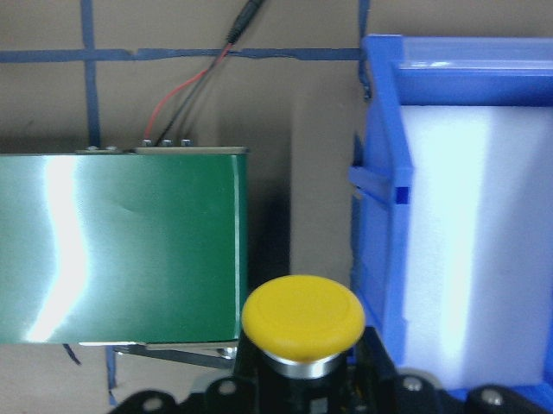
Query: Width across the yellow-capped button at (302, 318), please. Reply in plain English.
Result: About 0.041 meters, judging by the image.
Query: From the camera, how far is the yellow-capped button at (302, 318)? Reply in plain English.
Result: I'd estimate 0.134 meters.
